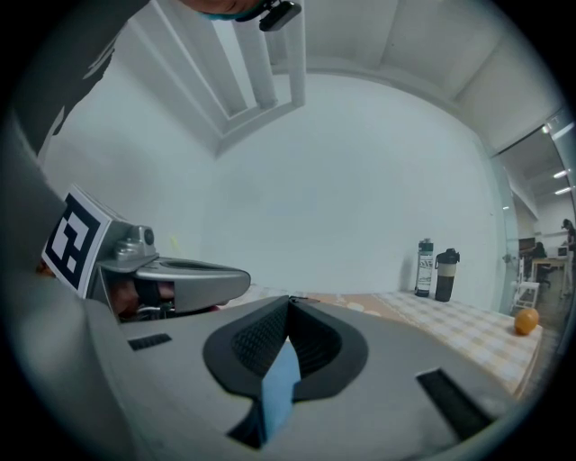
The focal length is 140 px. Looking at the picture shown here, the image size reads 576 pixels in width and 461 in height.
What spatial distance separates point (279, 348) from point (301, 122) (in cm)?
95.2

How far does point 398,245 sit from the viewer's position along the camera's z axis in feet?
1.85

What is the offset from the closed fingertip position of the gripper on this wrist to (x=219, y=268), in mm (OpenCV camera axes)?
(-68, -9, 26)

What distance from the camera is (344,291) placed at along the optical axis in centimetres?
55.8

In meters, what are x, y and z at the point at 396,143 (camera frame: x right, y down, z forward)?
(0.671, -0.525, 0.631)

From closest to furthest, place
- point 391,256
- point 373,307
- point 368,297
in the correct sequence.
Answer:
point 373,307 < point 368,297 < point 391,256

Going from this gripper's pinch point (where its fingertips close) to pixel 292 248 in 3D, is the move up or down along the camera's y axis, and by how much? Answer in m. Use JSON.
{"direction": "down", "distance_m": 0.043}

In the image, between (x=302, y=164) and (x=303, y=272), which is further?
(x=302, y=164)

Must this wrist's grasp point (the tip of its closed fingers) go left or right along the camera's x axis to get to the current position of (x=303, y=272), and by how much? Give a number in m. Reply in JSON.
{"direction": "right", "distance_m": 0.073}

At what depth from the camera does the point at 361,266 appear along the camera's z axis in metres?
0.57

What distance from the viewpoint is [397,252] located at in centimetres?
56.0

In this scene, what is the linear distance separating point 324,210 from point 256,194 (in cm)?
33.6

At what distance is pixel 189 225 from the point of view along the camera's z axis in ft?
1.94

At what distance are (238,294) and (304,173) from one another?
63.7cm

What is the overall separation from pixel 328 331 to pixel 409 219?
80.7cm

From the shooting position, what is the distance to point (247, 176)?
0.67 m

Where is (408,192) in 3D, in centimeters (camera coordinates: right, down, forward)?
(65.5, -19.5, 59.0)

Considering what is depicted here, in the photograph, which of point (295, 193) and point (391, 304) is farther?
point (295, 193)

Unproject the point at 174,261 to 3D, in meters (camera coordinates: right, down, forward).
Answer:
(-0.130, 0.038, 0.124)

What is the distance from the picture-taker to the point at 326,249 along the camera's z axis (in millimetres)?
590

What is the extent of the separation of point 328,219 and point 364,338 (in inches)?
23.11

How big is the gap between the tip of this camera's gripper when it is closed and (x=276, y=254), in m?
0.51

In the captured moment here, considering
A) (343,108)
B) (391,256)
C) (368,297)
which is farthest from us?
(343,108)

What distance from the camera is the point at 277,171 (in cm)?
66.0

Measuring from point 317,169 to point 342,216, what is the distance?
0.871ft

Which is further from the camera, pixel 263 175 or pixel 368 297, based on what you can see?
pixel 263 175

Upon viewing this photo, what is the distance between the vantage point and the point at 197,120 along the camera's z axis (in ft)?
1.71
